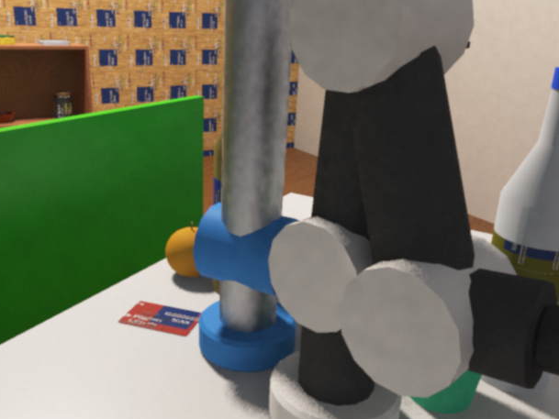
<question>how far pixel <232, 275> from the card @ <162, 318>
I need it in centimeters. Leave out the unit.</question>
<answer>15.2</answer>
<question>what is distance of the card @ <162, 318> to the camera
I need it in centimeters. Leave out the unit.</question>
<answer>63.4</answer>
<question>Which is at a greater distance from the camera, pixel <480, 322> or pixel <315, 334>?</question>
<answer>pixel <315, 334></answer>
